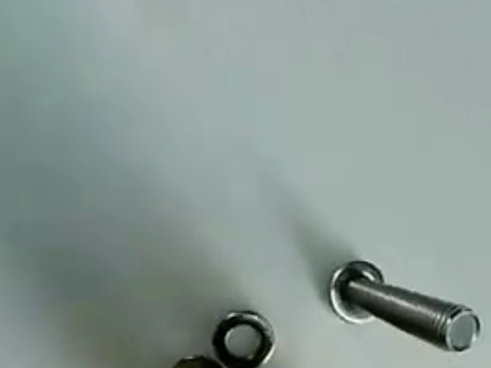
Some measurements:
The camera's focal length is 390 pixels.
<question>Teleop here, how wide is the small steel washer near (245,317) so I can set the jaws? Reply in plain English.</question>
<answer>Close to 1.9 cm.</answer>
